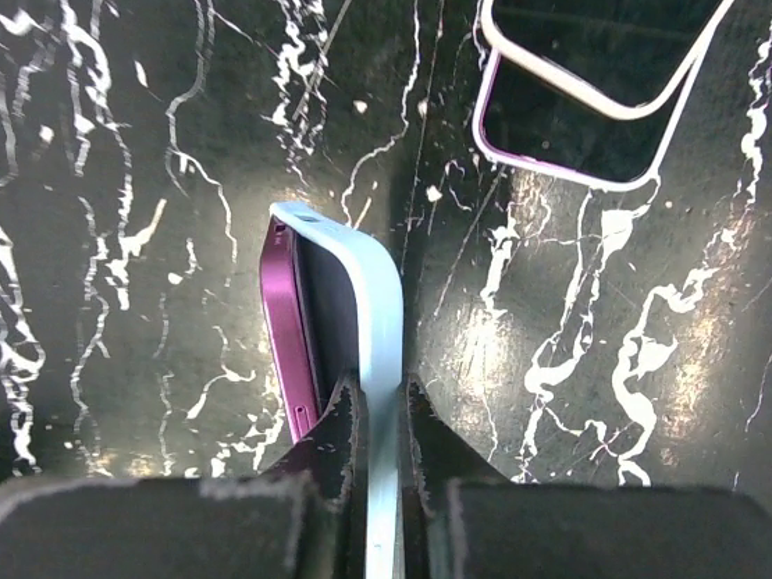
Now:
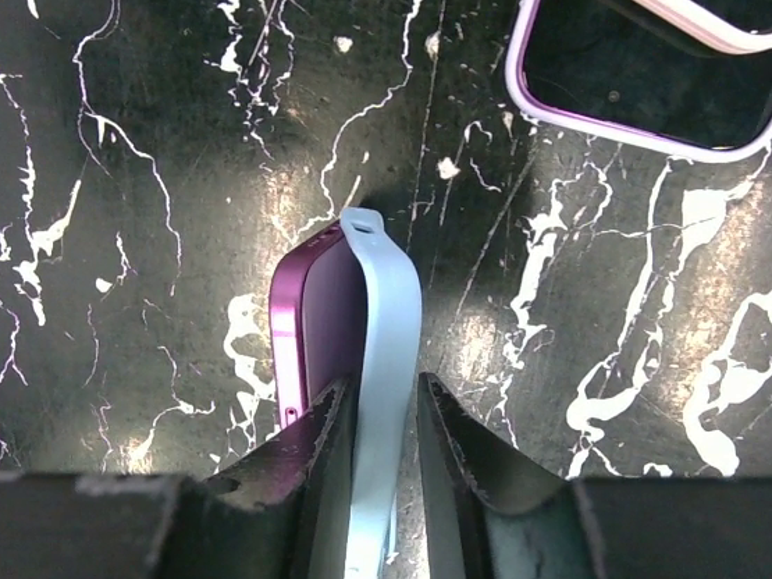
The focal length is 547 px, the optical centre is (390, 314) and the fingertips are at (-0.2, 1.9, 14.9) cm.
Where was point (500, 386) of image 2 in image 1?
[473, 357]
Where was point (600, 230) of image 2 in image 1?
[543, 239]
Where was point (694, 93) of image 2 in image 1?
[599, 144]
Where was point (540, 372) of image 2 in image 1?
[503, 346]
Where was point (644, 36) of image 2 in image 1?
[563, 106]
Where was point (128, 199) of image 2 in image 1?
[199, 214]
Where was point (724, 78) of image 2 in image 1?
[618, 134]
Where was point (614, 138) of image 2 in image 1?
[549, 173]
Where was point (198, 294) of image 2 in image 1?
[247, 285]
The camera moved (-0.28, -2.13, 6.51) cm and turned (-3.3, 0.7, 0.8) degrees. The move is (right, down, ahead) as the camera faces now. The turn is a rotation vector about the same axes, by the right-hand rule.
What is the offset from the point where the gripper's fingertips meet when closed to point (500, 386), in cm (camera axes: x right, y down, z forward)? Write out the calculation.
Match in image 1: (473, 357)
Lens distortion: small
Without the rotation = (473, 357) rotated by (3.3, -0.7, -0.8) degrees = (466, 324)
Shift in y = 324 − 386 = -62 px
Pixels from centre = 324 − 314 = 10 px
Depth = (focal length × move down − pixels from centre × move ahead) / shift = (547 × (-2.13) − 10 × 6.51) / (-62) = (-1165.11 − 65.1) / (-62) = -1230.21 / (-62) = 19.8 cm
Right of the camera = (x − centre x) × depth / focal length = (500 − 390) × 19.8 / 547 = 4.0 cm
Down from the camera = (y − centre y) × depth / focal length = (386 − 314) × 19.8 / 547 = 2.6 cm
Offset = (right, down, depth) − fingertips = (4.0, 2.6, 19.8) − (-0.2, 1.9, 14.9) = (4.2, 0.7, 4.9) cm
Between the fingers? no
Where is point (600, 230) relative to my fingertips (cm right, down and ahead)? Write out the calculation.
Match in image 1: (543, 239)
Lens distortion: small
Without the rotation = (543, 239) rotated by (3.3, -0.7, -0.8) degrees = (536, 205)
Shift in x = 536 − 600 = -64 px
Pixels from centre = 536 − 390 = 146 px
Depth = (focal length × move right − pixels from centre × move ahead) / shift = (547 × (-0.28) − 146 × 6.51) / (-64) = (-153.16 − 950.46) / (-64) = -1103.62 / (-64) = 17.2 cm
Right of the camera = (x − centre x) × depth / focal length = (600 − 390) × 17.2 / 547 = 6.6 cm
Down from the camera = (y − centre y) × depth / focal length = (230 − 314) × 17.2 / 547 = -2.6 cm
Offset = (right, down, depth) − fingertips = (6.6, -2.6, 17.2) − (-0.2, 1.9, 14.9) = (6.8, -4.5, 2.3) cm
Between the fingers? no
